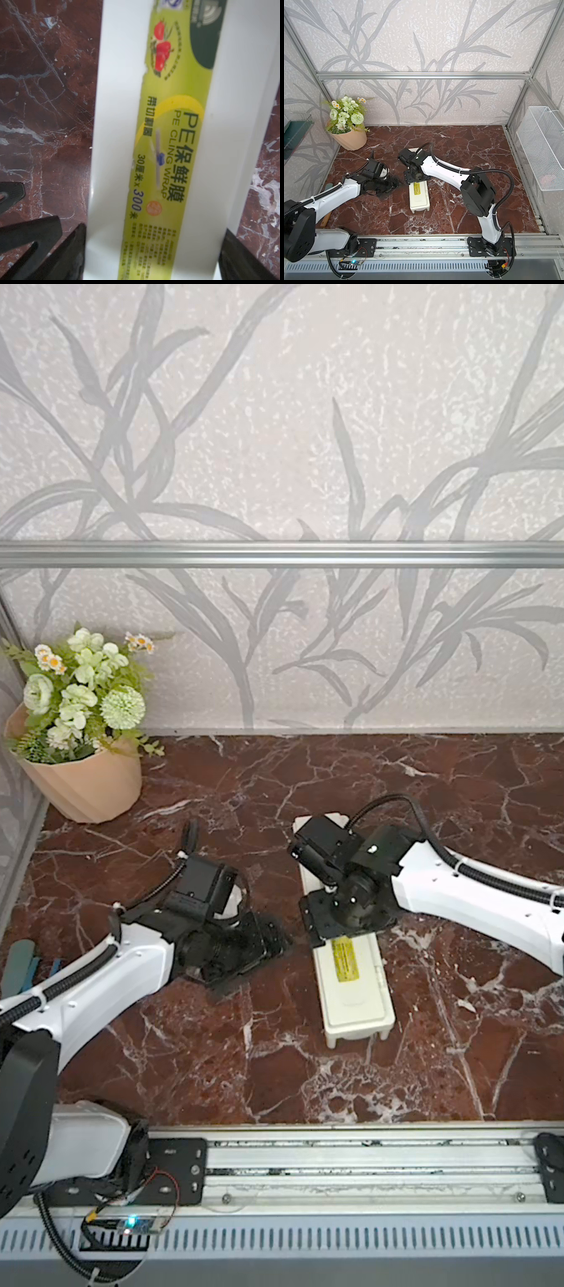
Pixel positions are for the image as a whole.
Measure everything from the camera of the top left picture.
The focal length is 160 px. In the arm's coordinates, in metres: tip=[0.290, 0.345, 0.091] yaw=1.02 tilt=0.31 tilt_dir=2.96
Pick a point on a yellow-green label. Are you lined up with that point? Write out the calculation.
Yellow-green label: pixel (173, 136)
Where the gripper would land: (150, 230)
Gap right in the image ≈ 0.012 m
Gap up in the image ≈ 0.055 m
Image right, in the arm's axes = (cos(yaw), sin(yaw)) = (cos(1.02), sin(1.02)) = (0.523, 0.852)
Image up, in the arm's axes = (-sin(yaw), cos(yaw)) = (-0.852, 0.523)
Move = gap right * image right + gap up * image up = 0.012 * (0.523, 0.852) + 0.055 * (-0.852, 0.523) = (-0.041, 0.039) m
New position = tip + move = (0.290, 0.345) + (-0.041, 0.039) = (0.249, 0.384) m
Length of the move = sqrt((-0.041)^2 + 0.039^2) = 0.057 m
Lined up (within 0.02 m)? 0.057 >= 0.02, so no
